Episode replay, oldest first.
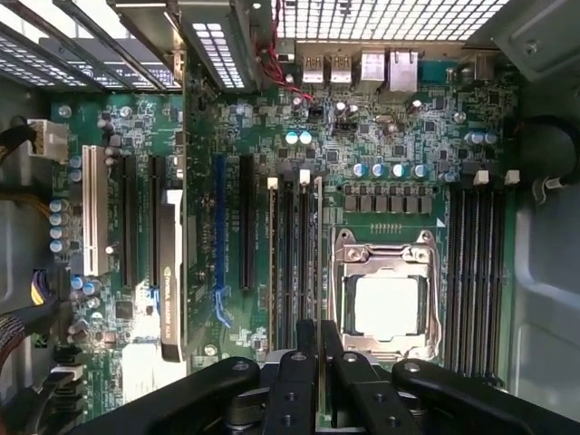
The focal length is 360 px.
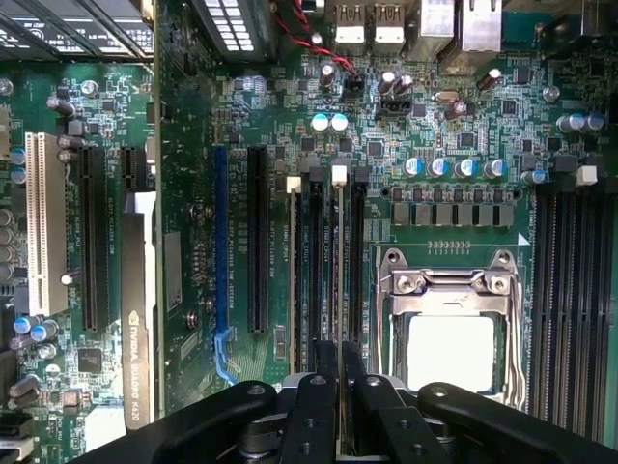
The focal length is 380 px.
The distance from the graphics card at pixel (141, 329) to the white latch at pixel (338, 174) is 4 inches.
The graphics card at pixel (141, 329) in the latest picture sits 5 inches from the camera.
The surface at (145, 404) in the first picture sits 3 inches from the camera.
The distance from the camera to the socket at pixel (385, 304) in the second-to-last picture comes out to 10 inches.
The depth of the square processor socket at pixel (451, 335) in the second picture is 7 inches.
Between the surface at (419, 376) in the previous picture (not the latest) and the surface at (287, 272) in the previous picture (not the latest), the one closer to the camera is the surface at (419, 376) in the previous picture (not the latest).
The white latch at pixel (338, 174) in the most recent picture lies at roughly 7 inches from the camera.
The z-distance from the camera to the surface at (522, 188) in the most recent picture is 7 inches.
